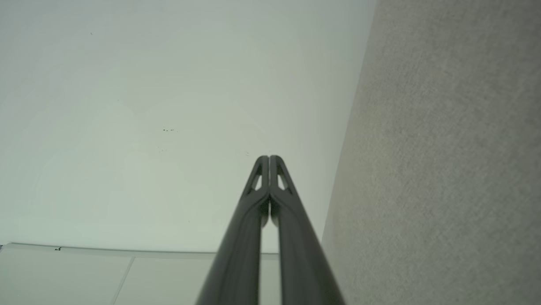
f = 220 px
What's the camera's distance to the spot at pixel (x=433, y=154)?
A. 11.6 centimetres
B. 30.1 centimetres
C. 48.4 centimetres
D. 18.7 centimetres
D. 18.7 centimetres
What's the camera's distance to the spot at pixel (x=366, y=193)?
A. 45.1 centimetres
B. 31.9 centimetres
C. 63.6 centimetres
B. 31.9 centimetres
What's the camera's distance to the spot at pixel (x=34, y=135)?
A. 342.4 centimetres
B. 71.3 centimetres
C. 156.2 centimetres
B. 71.3 centimetres
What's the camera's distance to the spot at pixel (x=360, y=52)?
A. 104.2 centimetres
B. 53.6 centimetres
B. 53.6 centimetres
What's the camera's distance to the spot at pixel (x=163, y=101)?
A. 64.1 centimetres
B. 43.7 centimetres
A. 64.1 centimetres
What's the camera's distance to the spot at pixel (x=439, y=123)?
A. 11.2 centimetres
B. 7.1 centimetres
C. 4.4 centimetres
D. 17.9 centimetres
D. 17.9 centimetres
